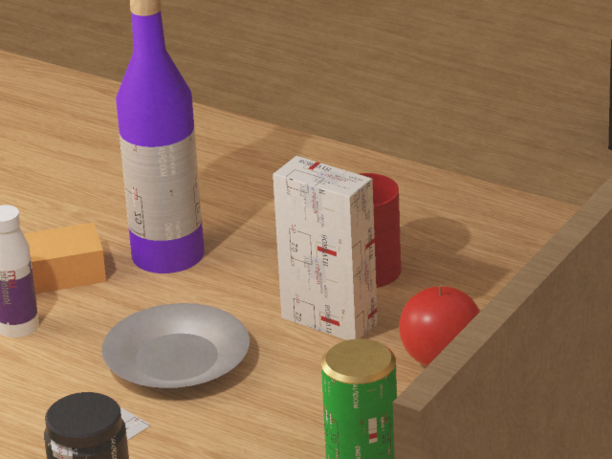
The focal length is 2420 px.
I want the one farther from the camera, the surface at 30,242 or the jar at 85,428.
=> The surface at 30,242.
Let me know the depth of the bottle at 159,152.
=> ~2.40 m.
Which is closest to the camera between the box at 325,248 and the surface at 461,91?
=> The box at 325,248.
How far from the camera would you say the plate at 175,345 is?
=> ~2.36 m.
